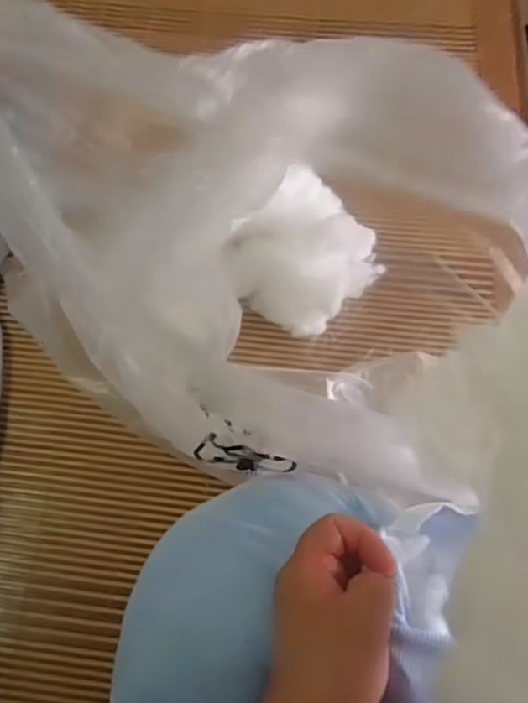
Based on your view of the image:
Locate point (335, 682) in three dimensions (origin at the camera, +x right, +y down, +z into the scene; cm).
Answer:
(3.1, 14.4, 24.8)

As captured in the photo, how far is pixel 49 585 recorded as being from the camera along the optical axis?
41.6 centimetres

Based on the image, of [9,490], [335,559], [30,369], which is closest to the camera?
[335,559]

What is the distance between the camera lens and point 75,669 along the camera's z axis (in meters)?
0.397

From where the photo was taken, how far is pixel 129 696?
341mm

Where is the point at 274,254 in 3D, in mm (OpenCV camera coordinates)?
(7, -74, 485)

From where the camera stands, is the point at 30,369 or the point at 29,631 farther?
the point at 30,369

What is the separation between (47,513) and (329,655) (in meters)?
0.274

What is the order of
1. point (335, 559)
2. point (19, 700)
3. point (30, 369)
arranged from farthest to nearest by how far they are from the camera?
point (30, 369), point (19, 700), point (335, 559)

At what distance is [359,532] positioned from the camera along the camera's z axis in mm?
304

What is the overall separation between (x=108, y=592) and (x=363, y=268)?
1.099ft

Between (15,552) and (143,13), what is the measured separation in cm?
59.8

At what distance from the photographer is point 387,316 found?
535 millimetres

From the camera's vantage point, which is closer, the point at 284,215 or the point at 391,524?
the point at 391,524

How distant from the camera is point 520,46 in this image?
0.715 meters

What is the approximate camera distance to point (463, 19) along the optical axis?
0.728 m

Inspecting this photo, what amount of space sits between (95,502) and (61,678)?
128mm

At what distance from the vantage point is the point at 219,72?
29.4 centimetres

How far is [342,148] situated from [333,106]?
0.074 ft

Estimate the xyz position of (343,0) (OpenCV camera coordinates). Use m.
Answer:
(0.089, -0.400, 0.746)

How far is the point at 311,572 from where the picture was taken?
28.3 centimetres
